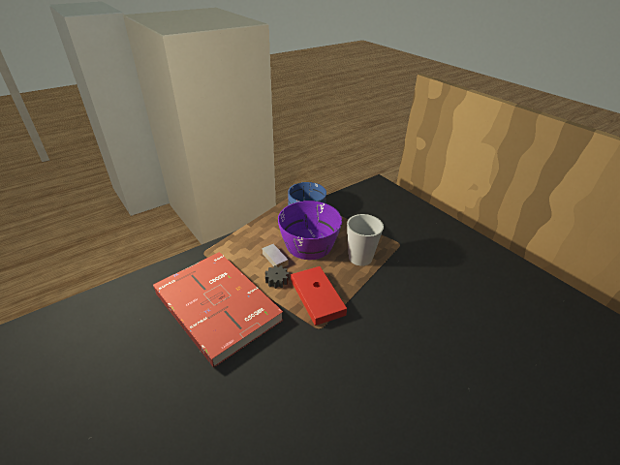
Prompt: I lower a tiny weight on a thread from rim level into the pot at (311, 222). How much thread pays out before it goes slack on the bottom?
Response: 74 mm

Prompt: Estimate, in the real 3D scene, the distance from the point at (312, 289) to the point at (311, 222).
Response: 231 mm

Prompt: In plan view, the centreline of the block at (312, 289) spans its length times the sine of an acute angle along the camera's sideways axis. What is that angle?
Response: 24°

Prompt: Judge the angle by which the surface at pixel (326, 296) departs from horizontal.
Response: 0°

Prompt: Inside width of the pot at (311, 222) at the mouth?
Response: 147 mm

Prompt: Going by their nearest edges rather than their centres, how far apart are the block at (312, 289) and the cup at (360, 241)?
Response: 81 mm

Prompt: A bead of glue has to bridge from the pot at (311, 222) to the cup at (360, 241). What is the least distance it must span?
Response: 18 mm

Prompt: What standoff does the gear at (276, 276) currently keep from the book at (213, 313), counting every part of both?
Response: 34 mm

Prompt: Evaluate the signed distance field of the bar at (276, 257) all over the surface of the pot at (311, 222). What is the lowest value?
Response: 21 mm

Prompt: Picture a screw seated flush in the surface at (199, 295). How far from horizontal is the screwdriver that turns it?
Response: 90°

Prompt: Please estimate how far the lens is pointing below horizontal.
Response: 38°

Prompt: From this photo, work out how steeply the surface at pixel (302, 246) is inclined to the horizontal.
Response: 77°

